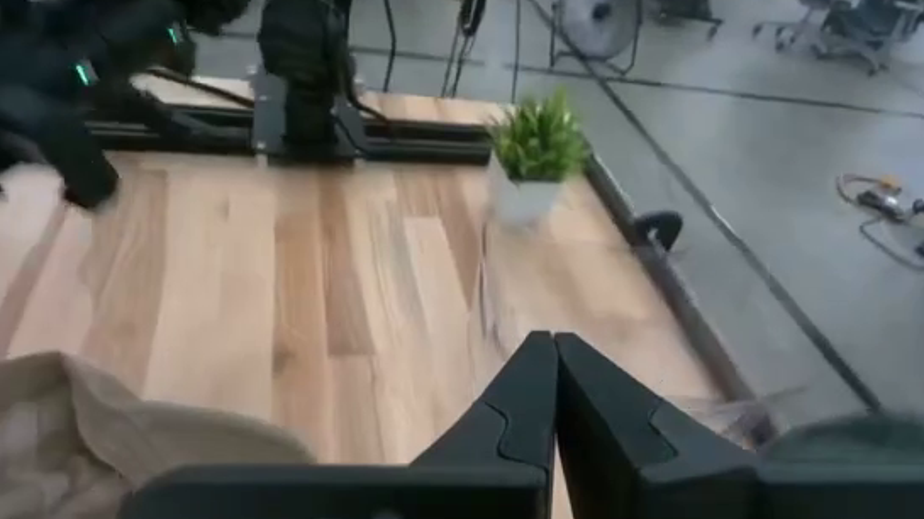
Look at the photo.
L/R of the tan cloth at (63, 441) w.r.t. gripper ... left
EE-frame vertical error the tan cloth at (63, 441) ... 16.3 centimetres down
